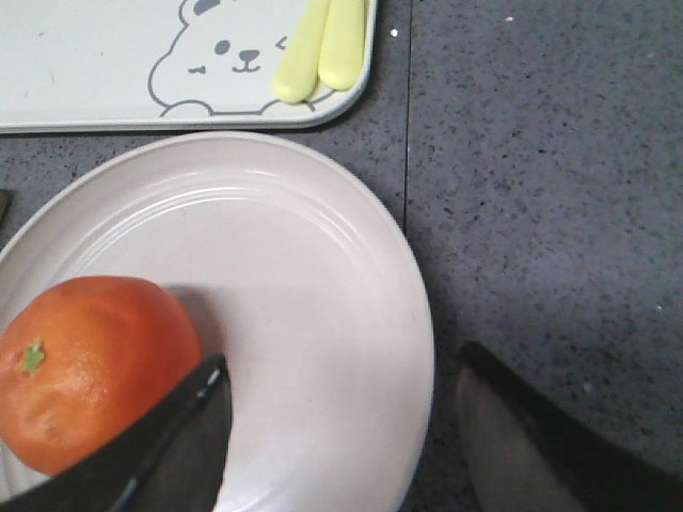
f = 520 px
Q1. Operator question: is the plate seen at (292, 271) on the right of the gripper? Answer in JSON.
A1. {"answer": false}

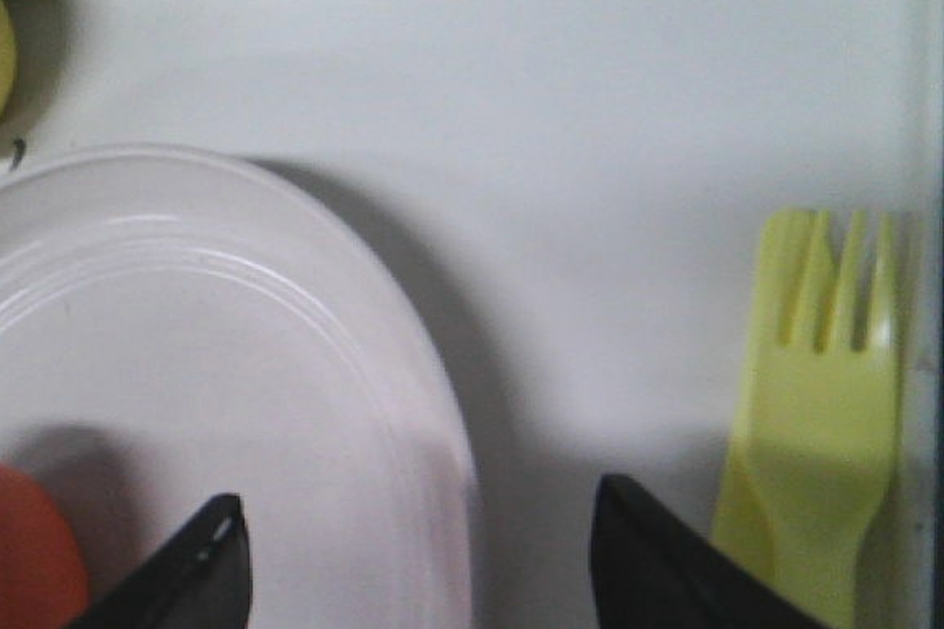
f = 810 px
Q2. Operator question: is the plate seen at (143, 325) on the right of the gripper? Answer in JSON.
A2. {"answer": false}

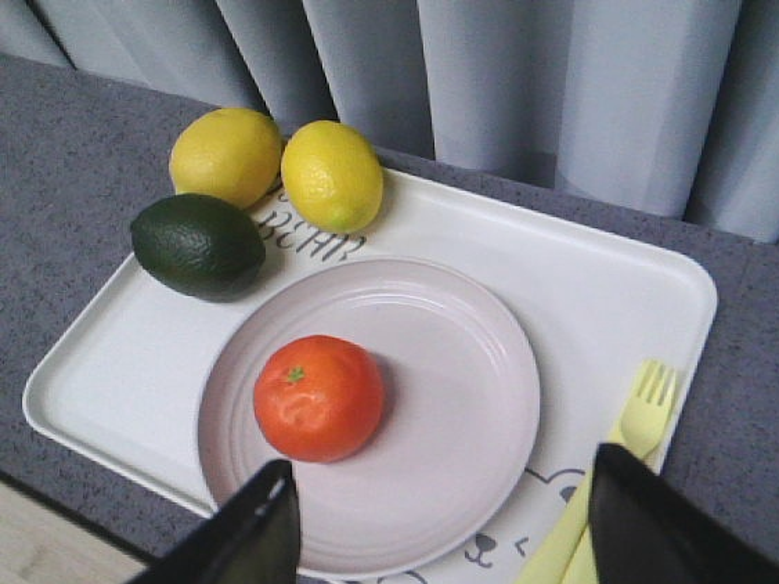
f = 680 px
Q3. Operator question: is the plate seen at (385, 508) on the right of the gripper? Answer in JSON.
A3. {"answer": false}

